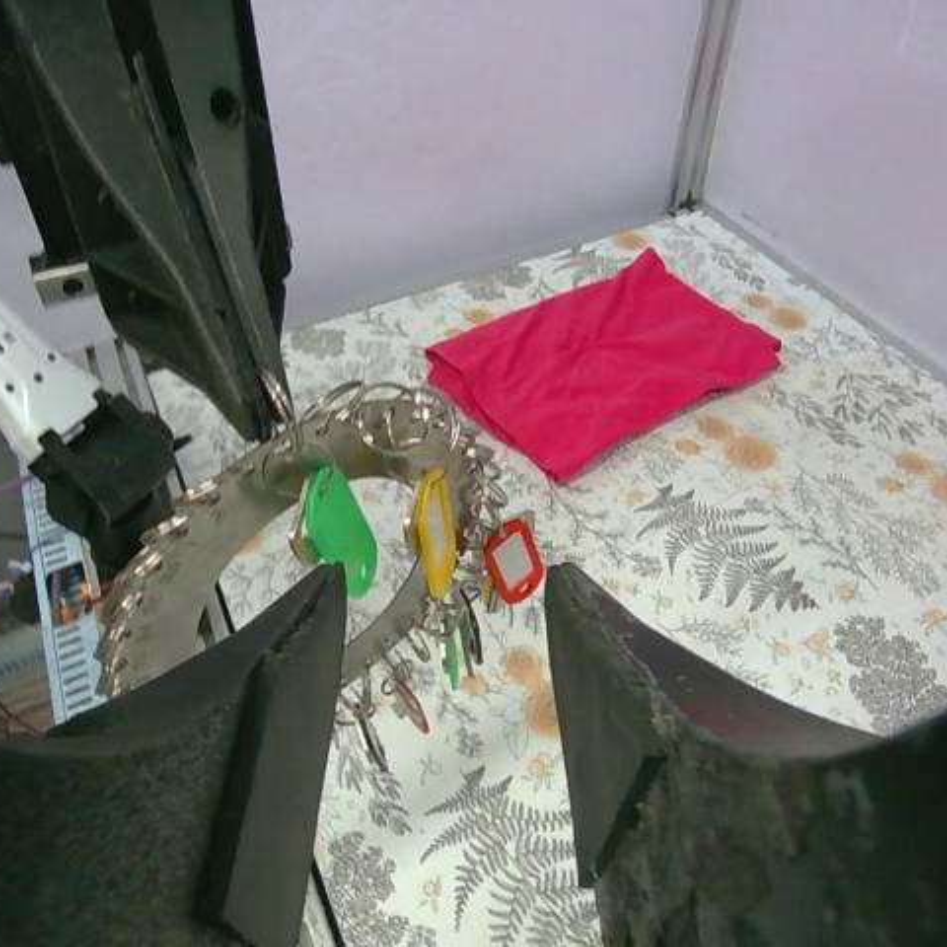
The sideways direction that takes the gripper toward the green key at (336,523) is left.
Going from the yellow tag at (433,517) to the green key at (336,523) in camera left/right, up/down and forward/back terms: 1.0in left, 0.0in down and 0.9in back.
